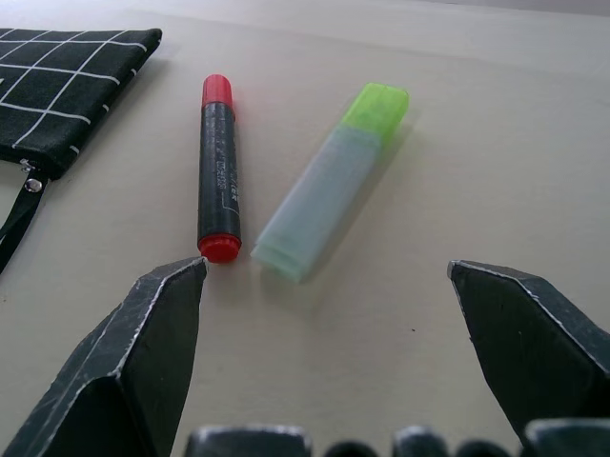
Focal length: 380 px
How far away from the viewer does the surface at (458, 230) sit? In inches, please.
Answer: It's about 6 inches away.
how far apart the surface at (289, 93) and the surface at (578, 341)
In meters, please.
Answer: It comes to 0.20 meters.
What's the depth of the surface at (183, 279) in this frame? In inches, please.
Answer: Maybe 3 inches.
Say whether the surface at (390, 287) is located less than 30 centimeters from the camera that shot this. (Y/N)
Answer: Y
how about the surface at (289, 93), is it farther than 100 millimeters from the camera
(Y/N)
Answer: Y
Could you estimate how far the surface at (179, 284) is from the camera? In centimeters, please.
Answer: Somewhere near 8 centimeters.
